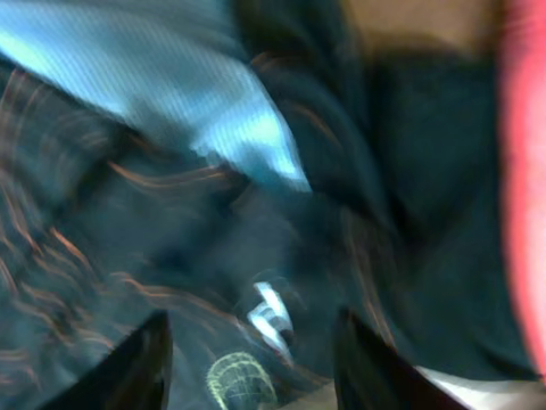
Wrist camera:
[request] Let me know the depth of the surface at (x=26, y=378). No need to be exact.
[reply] approximately 19 centimetres
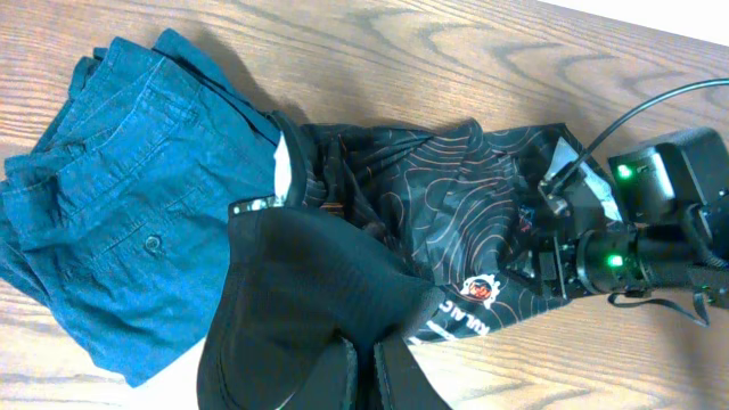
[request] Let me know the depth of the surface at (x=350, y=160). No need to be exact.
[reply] approximately 45 centimetres
